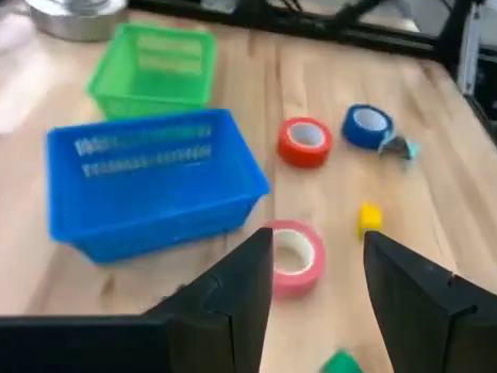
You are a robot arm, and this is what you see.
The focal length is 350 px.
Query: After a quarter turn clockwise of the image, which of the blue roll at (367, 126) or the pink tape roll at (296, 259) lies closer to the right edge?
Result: the blue roll
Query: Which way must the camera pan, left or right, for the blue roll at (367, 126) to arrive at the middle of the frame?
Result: right
